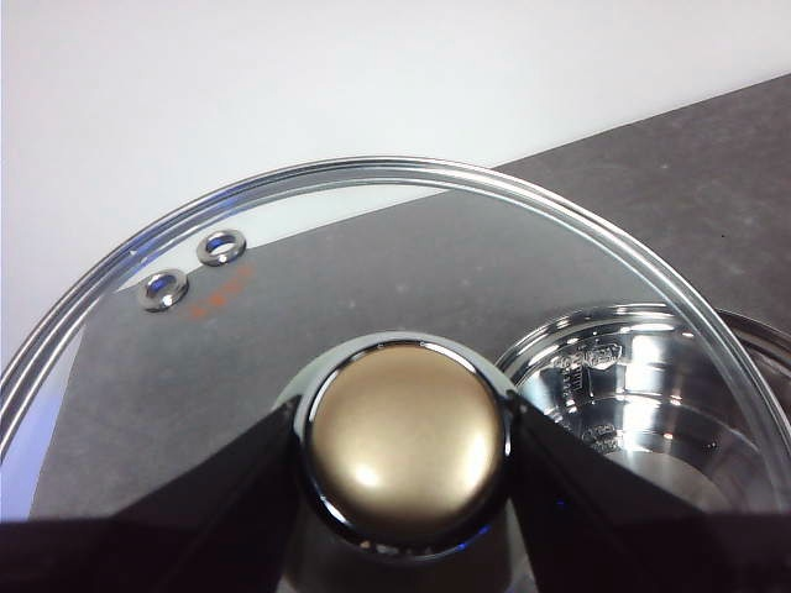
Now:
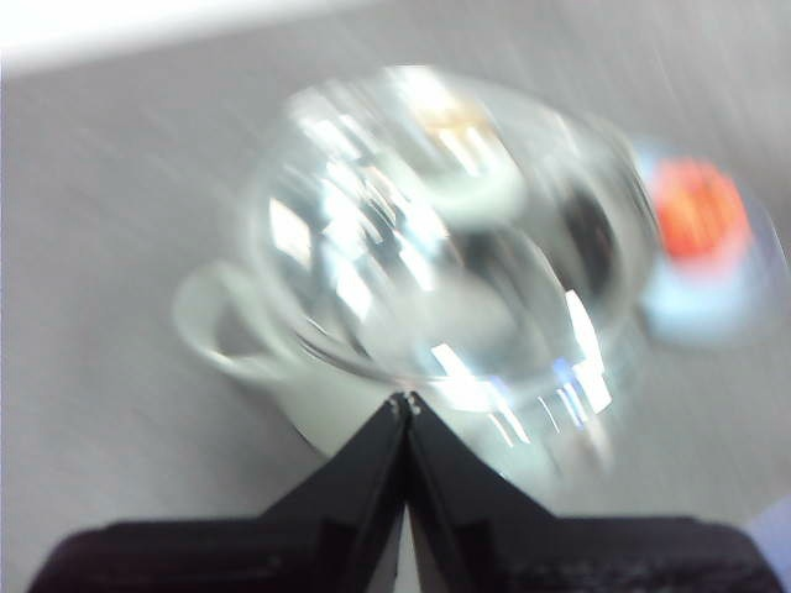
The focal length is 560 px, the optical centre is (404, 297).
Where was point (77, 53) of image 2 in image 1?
[338, 228]
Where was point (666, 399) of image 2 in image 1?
out of view
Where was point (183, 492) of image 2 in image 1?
out of view
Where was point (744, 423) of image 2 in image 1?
out of view
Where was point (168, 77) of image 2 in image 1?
[407, 246]
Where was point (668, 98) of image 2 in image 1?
out of view
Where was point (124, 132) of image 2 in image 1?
[372, 298]
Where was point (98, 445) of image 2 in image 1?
out of view
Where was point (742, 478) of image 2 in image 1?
out of view
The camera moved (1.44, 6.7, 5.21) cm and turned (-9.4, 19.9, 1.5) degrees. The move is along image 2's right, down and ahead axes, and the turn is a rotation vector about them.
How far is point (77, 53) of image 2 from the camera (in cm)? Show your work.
Same point in image 1: (338, 228)
Lens distortion: small
Without the rotation = (338, 228) rotated by (9.4, -19.9, -1.5) degrees = (112, 122)
Shift in y = 122 − 53 = 69 px
Pixels from centre = 122 − 297 = -175 px
Depth = (focal length × move down − pixels from centre × move ahead) ÷ shift = (560 × 6.7 − (-175) × 5.21) ÷ 69 = (3752 − (-911.75)) ÷ 69 = 4663.75 ÷ 69 = 67.6 cm
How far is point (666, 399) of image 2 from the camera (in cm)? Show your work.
Same point in image 1: out of view, so can't triangulate
Estimated depth ≈ 40.9 cm
